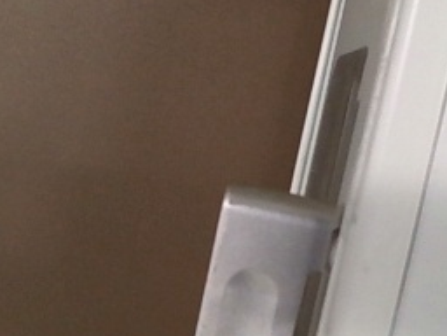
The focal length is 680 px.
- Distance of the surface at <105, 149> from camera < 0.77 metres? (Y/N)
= Y.
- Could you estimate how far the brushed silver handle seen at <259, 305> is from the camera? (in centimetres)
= 15.5
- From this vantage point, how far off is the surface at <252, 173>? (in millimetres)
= 343
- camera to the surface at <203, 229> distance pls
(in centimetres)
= 34.8
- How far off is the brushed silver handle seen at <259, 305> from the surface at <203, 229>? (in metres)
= 0.194
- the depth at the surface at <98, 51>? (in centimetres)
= 33.8
